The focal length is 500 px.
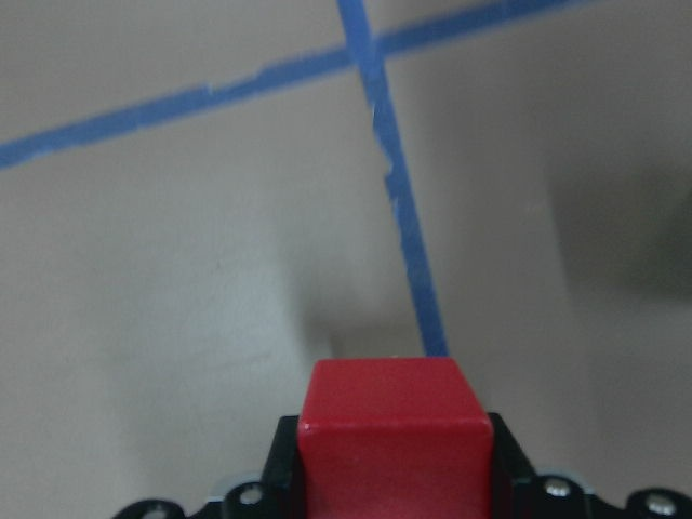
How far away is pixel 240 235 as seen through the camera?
0.634 feet

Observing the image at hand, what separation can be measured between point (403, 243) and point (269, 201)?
5.4 cm

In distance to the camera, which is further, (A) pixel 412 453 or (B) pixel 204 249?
(B) pixel 204 249

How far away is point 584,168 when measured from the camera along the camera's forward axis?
0.186m

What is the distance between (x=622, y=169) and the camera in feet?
0.607

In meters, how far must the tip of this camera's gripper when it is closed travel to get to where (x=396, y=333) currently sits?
0.046

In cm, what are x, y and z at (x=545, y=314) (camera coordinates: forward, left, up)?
(19.2, -7.5, -2.0)

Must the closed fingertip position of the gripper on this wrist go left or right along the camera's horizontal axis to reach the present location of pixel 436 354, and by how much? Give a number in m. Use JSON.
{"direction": "right", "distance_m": 0.022}

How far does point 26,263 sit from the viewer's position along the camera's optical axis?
198 mm

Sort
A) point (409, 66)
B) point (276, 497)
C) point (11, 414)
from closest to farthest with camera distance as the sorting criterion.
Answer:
point (276, 497) < point (409, 66) < point (11, 414)

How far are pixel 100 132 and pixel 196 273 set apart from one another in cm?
6.5

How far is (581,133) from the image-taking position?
7.25 inches

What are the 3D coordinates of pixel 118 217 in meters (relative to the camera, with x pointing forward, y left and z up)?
(0.195, 0.089, 0.017)

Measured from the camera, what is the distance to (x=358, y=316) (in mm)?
195

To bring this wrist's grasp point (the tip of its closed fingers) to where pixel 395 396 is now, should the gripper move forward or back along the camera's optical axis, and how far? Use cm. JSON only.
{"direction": "back", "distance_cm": 2.1}

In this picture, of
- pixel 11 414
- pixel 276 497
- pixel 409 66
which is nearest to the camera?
pixel 276 497

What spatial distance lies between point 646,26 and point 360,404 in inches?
6.55

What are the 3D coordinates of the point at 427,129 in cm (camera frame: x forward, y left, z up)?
(18.6, -2.9, 4.9)

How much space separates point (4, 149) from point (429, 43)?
0.167 meters

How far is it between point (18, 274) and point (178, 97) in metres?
0.095

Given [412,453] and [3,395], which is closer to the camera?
[412,453]

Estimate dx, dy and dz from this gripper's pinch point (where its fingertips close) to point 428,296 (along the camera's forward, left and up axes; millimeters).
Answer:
(33, -18, 44)

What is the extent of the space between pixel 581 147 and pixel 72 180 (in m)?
0.193

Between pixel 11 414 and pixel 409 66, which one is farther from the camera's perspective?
pixel 11 414

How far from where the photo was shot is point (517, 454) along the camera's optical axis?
0.402 ft

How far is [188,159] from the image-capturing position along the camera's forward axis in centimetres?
19.1

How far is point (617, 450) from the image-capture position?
0.643 ft
